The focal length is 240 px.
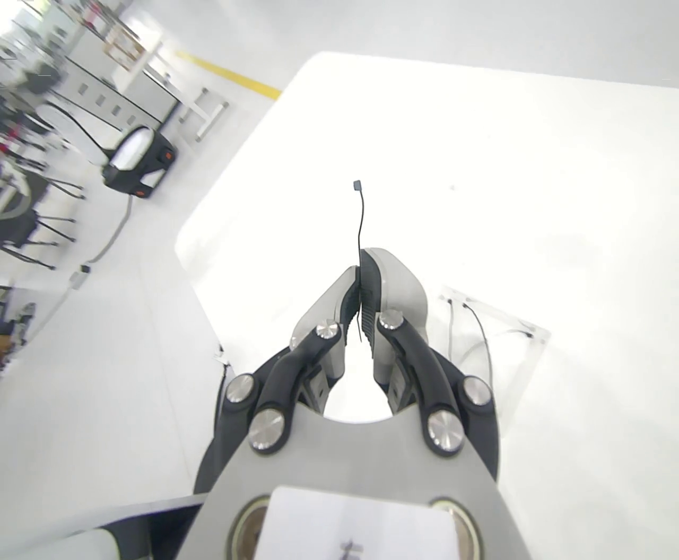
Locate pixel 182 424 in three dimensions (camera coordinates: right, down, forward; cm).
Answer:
(-97.8, 89.6, 130.4)

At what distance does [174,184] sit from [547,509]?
9.858 feet

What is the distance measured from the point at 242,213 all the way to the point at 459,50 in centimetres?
150.7

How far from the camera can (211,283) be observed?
0.474 m

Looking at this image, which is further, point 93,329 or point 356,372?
point 93,329

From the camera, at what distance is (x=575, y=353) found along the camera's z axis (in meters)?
0.206

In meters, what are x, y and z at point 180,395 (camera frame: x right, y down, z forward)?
(-1.048, 0.782, 1.381)

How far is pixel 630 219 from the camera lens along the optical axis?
0.216 metres

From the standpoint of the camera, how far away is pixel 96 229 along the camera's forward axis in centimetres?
279.5

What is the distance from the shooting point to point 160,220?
2172 millimetres

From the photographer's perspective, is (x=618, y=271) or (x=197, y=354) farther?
(x=197, y=354)

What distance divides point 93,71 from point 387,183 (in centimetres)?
354.8

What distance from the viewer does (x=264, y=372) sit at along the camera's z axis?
7.9 centimetres

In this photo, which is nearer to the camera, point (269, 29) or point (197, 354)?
point (197, 354)

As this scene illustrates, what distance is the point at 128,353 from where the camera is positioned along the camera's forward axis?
5.753 ft

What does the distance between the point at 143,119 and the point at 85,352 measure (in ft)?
7.881

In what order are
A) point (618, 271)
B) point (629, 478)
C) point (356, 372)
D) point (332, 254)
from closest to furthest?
point (629, 478) → point (618, 271) → point (356, 372) → point (332, 254)

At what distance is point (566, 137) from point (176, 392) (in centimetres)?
196.3

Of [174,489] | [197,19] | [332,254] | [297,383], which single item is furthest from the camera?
[197,19]

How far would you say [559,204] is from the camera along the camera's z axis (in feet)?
0.801

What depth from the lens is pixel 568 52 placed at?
1000 mm

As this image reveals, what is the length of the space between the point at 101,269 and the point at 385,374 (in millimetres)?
3582

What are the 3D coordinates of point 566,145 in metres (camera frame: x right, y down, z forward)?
(0.225, -0.127, 0.258)
